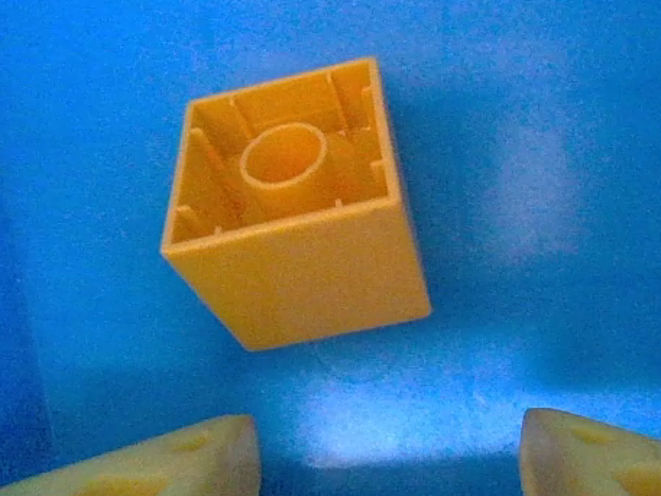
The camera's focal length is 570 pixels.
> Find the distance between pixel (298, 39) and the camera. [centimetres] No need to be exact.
9 centimetres, roughly.
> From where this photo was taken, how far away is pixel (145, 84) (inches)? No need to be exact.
4 inches, roughly.
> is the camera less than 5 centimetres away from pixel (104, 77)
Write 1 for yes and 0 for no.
0
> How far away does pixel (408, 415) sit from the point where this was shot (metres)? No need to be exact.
Estimated at 0.10 metres.
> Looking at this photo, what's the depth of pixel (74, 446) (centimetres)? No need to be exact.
11 centimetres, roughly.
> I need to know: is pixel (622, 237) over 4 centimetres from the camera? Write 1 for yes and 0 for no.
1
